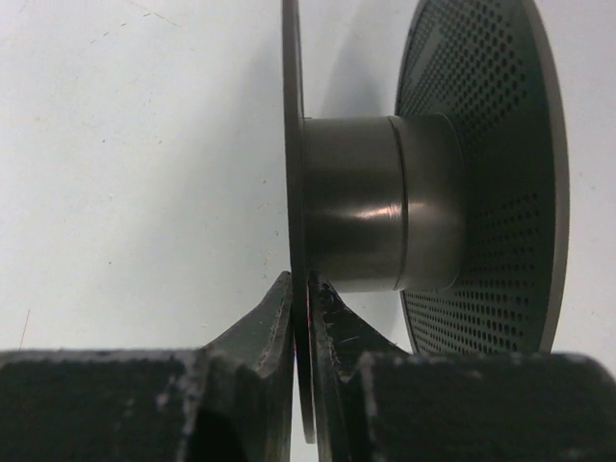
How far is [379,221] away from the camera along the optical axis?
0.16m

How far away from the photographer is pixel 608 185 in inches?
11.44

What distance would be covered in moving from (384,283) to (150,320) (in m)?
0.18

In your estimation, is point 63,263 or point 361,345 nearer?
point 361,345

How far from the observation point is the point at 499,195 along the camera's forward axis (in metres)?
0.14

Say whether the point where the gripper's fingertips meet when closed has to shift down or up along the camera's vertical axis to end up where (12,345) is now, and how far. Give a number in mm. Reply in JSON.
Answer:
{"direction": "down", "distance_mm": 62}

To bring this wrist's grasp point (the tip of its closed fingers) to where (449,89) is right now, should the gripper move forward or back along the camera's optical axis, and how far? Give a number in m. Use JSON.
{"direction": "forward", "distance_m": 0.026}

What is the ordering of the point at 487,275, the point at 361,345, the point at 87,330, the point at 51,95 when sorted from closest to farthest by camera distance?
the point at 361,345, the point at 487,275, the point at 87,330, the point at 51,95

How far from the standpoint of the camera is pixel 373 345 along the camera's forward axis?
0.08m

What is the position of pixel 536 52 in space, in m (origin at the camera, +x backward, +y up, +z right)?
(-0.119, 0.051, 0.066)

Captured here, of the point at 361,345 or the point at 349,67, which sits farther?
the point at 349,67

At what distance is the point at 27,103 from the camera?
30.8 centimetres

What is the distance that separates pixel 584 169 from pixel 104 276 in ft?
1.14

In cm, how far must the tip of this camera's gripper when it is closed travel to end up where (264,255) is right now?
14.3

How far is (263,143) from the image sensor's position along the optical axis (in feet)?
0.98

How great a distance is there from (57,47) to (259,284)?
240 millimetres

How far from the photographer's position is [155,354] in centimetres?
3.5

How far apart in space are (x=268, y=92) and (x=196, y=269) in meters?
0.14

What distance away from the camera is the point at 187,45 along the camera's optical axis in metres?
0.31

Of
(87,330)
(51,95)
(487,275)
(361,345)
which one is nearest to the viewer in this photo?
(361,345)

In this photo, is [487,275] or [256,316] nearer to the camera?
[256,316]

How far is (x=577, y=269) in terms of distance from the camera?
28.4cm

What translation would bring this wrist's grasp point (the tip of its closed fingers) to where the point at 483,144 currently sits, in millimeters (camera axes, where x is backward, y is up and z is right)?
(-1, 49, 66)

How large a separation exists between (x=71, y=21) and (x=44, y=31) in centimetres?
2.2

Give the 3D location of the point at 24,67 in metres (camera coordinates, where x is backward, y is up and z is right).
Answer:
(-0.311, 0.125, -0.217)

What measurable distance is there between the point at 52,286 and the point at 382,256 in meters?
0.25

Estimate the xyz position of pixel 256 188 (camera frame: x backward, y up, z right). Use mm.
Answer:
(-296, 31, -37)
